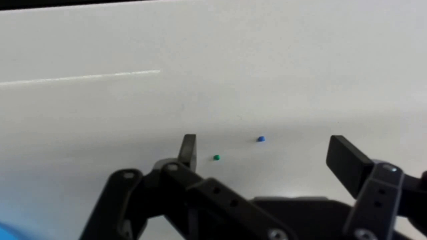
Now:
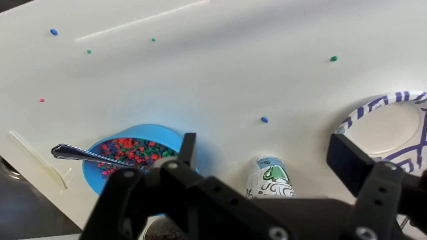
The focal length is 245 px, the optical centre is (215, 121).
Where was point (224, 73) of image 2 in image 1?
[86, 158]
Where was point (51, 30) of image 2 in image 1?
out of view
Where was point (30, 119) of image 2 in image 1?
out of view
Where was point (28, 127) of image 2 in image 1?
out of view
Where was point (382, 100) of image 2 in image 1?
hidden
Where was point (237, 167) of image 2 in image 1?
out of view
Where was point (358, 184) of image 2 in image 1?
on the gripper
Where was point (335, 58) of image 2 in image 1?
[218, 156]
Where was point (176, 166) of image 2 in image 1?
on the gripper
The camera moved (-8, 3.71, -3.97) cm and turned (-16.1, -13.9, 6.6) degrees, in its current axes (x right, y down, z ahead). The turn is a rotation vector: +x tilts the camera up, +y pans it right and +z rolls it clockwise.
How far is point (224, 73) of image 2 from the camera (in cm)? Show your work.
In image 1: (86, 158)
Lens distortion: small
Corrected for the turn = (86, 158) rotated by (16.1, 13.9, -6.6) degrees = (156, 98)
Shift in x = 156 - 224 = -68 px
Pixels from centre = 156 - 215 = -59 px
Depth = (focal length × move right - pixels from centre × move ahead) / shift = (245 × (-8) - (-59) × (-3.97)) / (-68) = (-1960 - 234.23) / (-68) = -2194.23 / (-68) = 32.3 cm
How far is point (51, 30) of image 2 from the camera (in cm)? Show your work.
In image 1: out of view, so can't triangulate
Depth by eye ≈ 30.5 cm
